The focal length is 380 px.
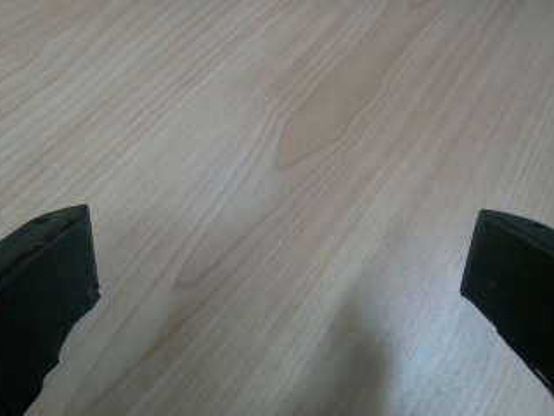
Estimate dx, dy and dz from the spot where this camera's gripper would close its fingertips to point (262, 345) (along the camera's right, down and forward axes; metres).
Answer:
(-0.004, 0.035, 0.003)

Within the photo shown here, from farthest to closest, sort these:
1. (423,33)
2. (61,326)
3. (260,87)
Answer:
(423,33), (260,87), (61,326)

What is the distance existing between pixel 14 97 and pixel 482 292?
187 millimetres

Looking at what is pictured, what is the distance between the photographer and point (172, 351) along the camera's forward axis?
113 mm

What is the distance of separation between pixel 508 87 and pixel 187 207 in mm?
155

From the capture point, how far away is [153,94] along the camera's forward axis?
162 millimetres

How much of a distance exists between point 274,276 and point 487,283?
6.3 cm

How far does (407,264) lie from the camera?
13.5 centimetres

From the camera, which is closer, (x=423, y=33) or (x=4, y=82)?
(x=4, y=82)

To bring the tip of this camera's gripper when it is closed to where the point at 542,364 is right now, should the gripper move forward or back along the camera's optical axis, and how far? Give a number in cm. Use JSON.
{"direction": "back", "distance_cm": 3.9}

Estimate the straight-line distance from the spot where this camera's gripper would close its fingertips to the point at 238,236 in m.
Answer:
0.024

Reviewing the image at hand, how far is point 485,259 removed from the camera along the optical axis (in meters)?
0.088

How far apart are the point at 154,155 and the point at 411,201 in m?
0.101

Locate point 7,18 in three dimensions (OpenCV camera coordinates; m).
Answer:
(-0.138, -0.097, 0.179)

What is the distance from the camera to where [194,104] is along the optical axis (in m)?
0.161

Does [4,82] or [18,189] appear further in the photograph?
[4,82]

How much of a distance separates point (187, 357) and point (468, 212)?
0.113 m

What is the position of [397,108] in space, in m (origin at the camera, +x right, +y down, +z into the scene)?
(0.052, -0.044, 0.169)

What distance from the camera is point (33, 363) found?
6.3 cm

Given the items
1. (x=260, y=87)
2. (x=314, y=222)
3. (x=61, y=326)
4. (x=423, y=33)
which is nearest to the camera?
(x=61, y=326)

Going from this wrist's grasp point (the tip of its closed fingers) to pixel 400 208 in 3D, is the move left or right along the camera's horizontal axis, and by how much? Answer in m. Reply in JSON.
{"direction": "right", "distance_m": 0.046}

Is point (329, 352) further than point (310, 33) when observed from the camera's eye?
No

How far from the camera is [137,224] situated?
0.132 metres

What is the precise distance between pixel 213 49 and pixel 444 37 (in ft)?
0.377

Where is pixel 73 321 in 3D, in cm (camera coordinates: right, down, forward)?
(-4.2, 2.4, 7.4)

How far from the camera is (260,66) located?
0.175 m

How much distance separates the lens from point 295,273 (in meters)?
0.129
